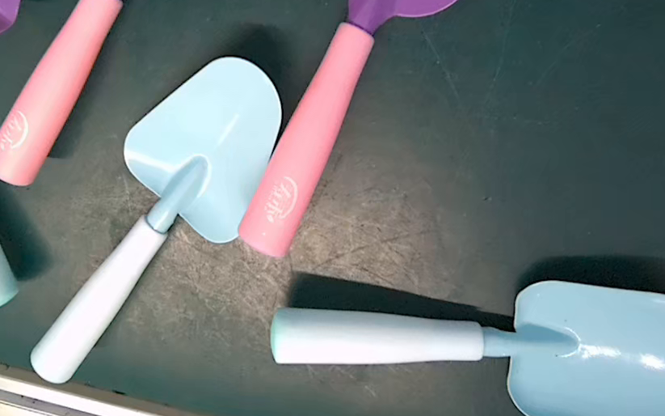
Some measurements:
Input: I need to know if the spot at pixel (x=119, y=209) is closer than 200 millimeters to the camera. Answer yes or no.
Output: no
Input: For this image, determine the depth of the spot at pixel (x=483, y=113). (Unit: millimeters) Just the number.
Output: 258
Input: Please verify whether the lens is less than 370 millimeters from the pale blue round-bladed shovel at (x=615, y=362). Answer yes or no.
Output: yes
